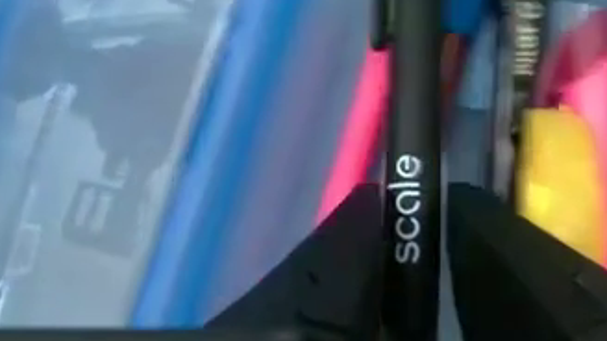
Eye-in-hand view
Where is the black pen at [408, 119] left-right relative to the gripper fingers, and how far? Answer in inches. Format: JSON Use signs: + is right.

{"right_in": -0.1}

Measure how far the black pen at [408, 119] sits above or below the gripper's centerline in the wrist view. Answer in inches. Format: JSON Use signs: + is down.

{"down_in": -0.8}

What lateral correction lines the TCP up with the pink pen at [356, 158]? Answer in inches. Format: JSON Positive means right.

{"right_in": -0.4}

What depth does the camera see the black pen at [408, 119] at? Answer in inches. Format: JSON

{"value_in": 3.7}

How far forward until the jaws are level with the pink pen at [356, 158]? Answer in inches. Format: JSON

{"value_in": 0.5}

